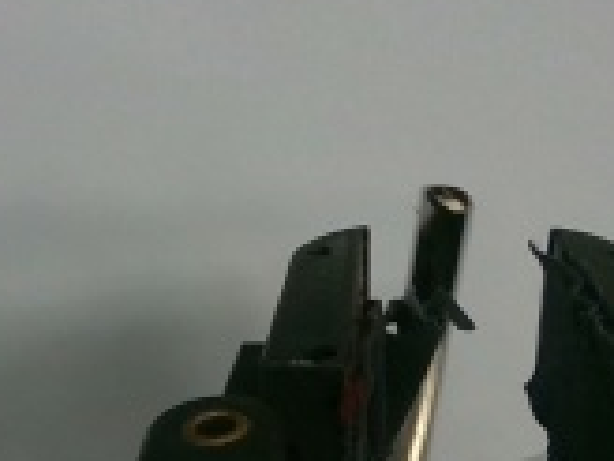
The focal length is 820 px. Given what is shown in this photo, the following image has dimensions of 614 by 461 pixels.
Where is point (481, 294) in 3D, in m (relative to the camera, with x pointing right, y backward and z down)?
(0.038, -0.173, 0.014)

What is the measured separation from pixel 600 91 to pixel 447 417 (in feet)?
0.422

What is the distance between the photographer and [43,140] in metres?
0.156

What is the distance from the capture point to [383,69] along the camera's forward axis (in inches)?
8.01

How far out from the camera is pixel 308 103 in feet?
0.615

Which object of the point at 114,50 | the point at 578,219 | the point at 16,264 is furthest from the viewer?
the point at 578,219

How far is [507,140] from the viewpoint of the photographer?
0.674 ft

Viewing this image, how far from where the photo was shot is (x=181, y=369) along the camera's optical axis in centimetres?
13.9

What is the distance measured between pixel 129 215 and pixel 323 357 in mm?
87

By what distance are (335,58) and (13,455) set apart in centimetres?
11.8

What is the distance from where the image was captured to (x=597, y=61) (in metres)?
0.243

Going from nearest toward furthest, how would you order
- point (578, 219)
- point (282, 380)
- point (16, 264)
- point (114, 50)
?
1. point (282, 380)
2. point (16, 264)
3. point (114, 50)
4. point (578, 219)

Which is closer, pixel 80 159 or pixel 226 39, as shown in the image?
pixel 80 159

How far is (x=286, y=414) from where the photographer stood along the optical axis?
0.238 feet

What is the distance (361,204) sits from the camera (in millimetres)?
175

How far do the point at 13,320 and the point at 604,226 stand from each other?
5.52 inches

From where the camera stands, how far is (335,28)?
0.675 ft

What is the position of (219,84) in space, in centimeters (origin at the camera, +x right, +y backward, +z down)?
(-1.8, -18.0, -3.1)

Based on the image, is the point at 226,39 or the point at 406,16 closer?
the point at 226,39

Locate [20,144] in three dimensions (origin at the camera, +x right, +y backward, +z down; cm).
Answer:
(-5.1, -15.3, -1.5)

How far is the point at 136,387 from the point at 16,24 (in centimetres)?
8.1

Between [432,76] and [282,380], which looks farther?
[432,76]

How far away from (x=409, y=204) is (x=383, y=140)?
1.8 cm
